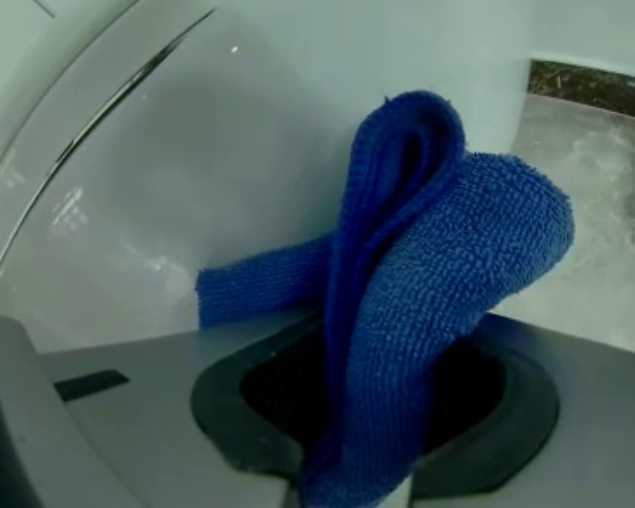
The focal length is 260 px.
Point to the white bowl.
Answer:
(260, 49)

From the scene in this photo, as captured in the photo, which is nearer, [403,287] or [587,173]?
[403,287]

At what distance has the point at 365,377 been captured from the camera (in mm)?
81

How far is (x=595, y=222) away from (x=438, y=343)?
0.49 meters

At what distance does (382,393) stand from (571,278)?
1.434 feet

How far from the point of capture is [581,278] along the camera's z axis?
0.982ft

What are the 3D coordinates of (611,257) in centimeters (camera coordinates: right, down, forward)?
(46.2, 4.5, 27.4)

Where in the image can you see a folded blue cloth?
(424,259)

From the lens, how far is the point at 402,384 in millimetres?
76

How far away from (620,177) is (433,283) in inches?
22.24

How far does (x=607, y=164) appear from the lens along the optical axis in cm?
28.8

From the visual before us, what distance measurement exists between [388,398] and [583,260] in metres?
0.45

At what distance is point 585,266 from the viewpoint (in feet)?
0.98

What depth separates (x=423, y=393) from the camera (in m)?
0.08

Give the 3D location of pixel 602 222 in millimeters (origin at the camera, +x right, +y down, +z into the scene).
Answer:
(473, -17, 288)

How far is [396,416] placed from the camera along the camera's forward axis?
0.263 feet

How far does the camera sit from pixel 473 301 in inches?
2.61
